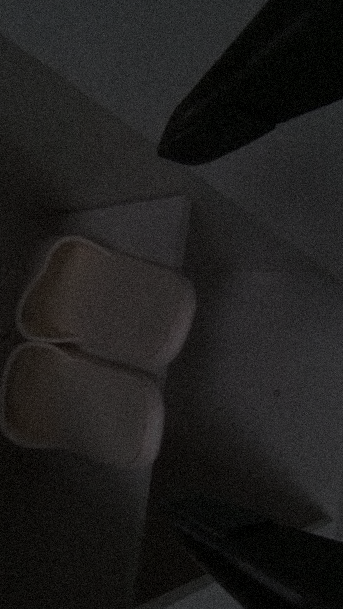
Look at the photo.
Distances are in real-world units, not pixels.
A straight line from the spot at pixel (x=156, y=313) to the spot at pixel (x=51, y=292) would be 4.0 in long.
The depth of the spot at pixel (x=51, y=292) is 14.5 in.
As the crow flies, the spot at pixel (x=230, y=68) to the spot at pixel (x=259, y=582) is 3.9 in.
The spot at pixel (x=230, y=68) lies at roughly 3.7 in from the camera.
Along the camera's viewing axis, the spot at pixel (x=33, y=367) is 14.0 in out.
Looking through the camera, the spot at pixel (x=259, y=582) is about 3.0 in away.
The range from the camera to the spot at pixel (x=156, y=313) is 12.5 in.
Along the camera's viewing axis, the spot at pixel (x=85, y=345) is 13.6 in out.
